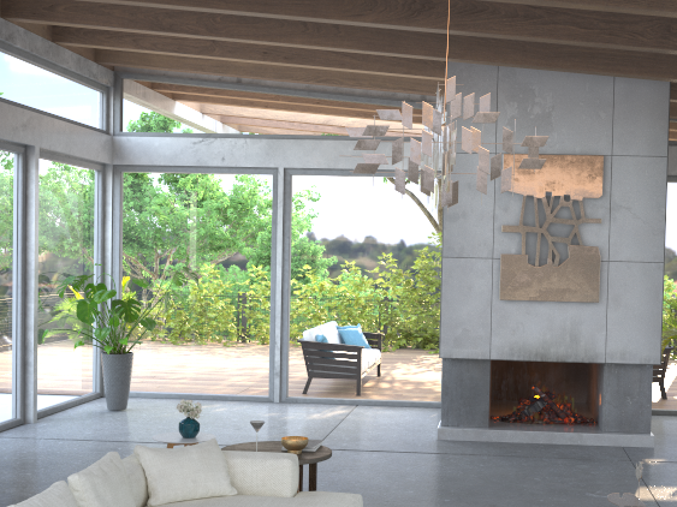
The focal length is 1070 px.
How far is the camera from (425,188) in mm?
4391

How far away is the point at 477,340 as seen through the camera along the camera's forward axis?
9827 mm

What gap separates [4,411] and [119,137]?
3.68 meters

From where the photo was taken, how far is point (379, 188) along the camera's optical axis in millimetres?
12132

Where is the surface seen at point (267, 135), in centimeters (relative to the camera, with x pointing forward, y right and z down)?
(1229, -80, -134)

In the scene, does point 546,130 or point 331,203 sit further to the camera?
point 331,203

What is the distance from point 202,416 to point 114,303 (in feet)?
4.85

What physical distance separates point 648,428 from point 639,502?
5.54 m

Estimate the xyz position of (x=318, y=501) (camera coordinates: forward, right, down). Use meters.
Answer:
(6.03, -0.12, 1.41)

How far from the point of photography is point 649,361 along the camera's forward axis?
9.58 metres

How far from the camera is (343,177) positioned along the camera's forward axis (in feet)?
40.0

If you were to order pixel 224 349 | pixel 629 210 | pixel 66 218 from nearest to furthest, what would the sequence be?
pixel 629 210 → pixel 66 218 → pixel 224 349

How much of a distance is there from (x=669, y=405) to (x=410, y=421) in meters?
3.02

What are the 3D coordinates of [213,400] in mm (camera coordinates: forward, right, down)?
(12326, -1427, 1692)

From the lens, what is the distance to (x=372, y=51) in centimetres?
937

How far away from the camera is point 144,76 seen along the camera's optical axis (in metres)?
12.5

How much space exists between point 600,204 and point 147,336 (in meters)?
5.62

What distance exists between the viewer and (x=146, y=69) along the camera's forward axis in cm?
1257

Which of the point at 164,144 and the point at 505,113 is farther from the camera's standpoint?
the point at 164,144

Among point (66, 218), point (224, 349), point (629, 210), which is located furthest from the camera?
point (224, 349)

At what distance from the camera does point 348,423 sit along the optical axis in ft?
35.4

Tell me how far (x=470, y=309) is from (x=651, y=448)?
82.4 inches
